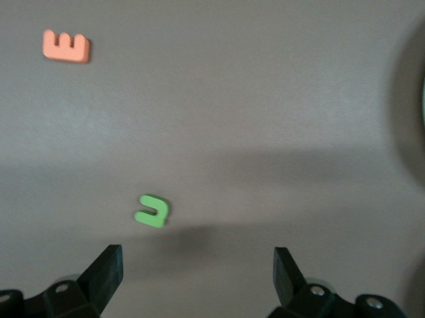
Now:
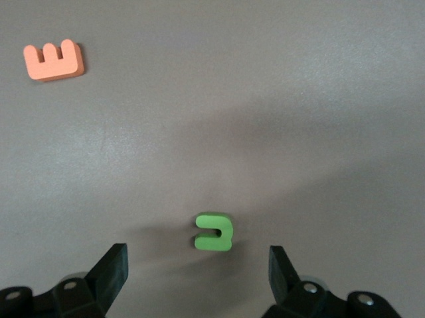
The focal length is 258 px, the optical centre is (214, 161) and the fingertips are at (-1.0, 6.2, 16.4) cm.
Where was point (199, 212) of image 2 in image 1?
[145, 193]
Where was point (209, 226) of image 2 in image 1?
[150, 206]
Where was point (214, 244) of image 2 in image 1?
[149, 220]
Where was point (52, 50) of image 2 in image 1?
[67, 38]
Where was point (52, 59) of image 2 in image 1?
[65, 45]
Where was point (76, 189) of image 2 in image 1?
[54, 149]
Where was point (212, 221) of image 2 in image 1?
[153, 202]
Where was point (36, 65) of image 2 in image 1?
[51, 46]
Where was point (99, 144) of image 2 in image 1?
[82, 119]
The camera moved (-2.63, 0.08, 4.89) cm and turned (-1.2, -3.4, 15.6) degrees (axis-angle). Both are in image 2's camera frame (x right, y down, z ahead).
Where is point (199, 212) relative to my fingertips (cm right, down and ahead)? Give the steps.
In image 1: (145, 193)
Lens distortion: small
Corrected for the turn = (145, 193) rotated by (1.2, 3.4, -15.6) degrees = (171, 202)
Shift in x = 171 − 199 = -28 px
Pixels from centre = 171 − 214 = -43 px
Depth = (focal length × move right − pixels from centre × move ahead) ÷ shift = (258 × (-2.63) − (-43) × 4.89) ÷ (-28) = (-678.54 − (-210.27)) ÷ (-28) = -468.27 ÷ (-28) = 16.7 cm
Right of the camera = (x − centre x) × depth ÷ focal length = (199 − 214) × 16.7 ÷ 258 = -1.0 cm
Down from the camera = (y − centre y) × depth ÷ focal length = (212 − 161) × 16.7 ÷ 258 = 3.3 cm
Offset = (right, down, depth) − fingertips = (-1.0, 3.3, 16.7) − (-1.0, 6.2, 16.4) = (0.0, -2.9, 0.3) cm
Between the fingers? no
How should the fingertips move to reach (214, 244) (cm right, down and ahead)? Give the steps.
In image 1: (149, 220)
Lens distortion: small
Corrected for the turn = (149, 220) rotated by (1.2, 3.4, -15.6) degrees = (182, 227)
Shift in x = 182 − 214 = -32 px
Pixels from centre = 182 − 214 = -32 px
Depth = (focal length × move right − pixels from centre × move ahead) ÷ shift = (258 × (-2.63) − (-32) × 4.89) ÷ (-32) = (-678.54 − (-156.48)) ÷ (-32) = -522.06 ÷ (-32) = 16.3 cm
Right of the camera = (x − centre x) × depth ÷ focal length = (214 − 214) × 16.3 ÷ 258 = 0.0 cm
Down from the camera = (y − centre y) × depth ÷ focal length = (244 − 161) × 16.3 ÷ 258 = 5.2 cm
Offset = (right, down, depth) − fingertips = (0.0, 5.2, 16.3) − (-1.0, 6.2, 16.4) = (1.0, -1.0, -0.1) cm
Between the fingers? yes
